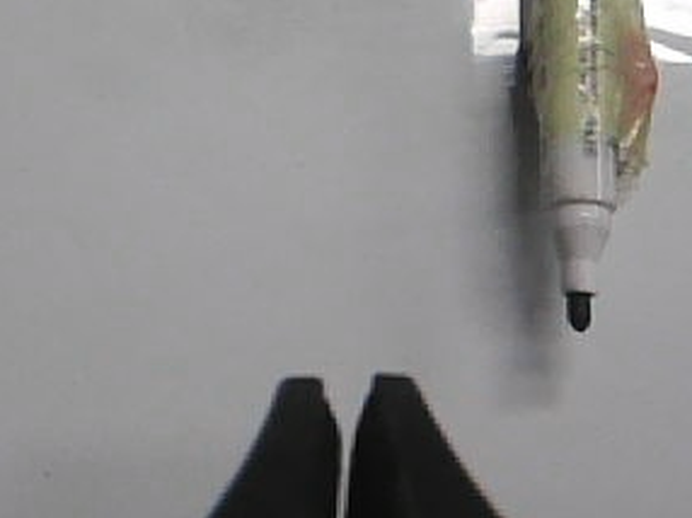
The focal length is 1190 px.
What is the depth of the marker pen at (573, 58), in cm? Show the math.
Real size ~ 2.9 cm
Edges: (521, 67), (649, 45)
Apparent size = sqrt((649 - 521)**2 + (67 - 45)**2) = 130 px
Depth = focal length * real size / apparent size = 1190 * 2.9 / 130 = 26.5 cm
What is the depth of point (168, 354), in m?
0.270
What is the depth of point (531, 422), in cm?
25.9
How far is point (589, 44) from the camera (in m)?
0.259
